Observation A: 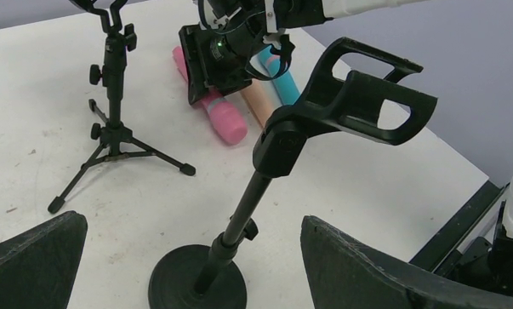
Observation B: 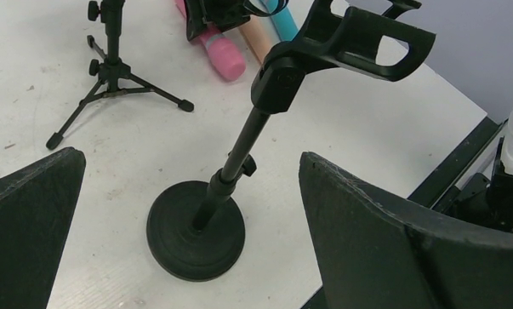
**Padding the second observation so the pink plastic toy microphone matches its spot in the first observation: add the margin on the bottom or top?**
top

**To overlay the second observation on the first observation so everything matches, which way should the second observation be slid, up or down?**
down

